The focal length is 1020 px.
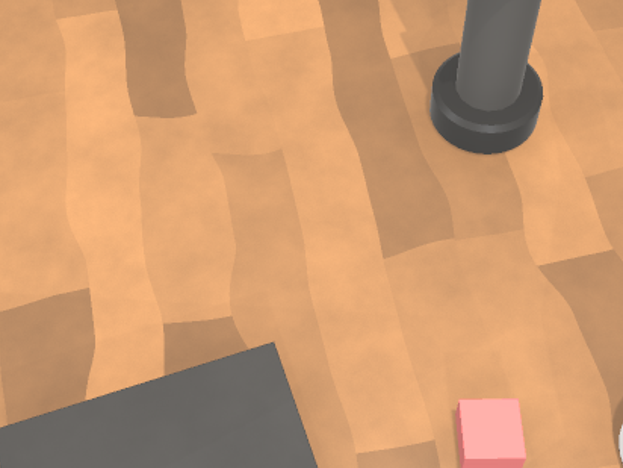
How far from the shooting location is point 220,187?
0.782 m

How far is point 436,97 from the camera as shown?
2.558ft

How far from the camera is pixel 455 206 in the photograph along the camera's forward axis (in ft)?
2.516

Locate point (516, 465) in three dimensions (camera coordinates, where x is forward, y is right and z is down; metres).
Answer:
(0.653, 0.128, 0.145)

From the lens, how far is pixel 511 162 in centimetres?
78.6

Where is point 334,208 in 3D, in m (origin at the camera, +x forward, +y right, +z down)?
(0.769, 0.018, -0.019)

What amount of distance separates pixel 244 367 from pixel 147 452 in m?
0.082

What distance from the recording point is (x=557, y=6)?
34.14 inches

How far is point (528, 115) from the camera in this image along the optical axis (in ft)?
2.516

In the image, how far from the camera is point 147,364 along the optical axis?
2.319ft

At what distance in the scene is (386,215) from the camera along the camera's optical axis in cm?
76.4
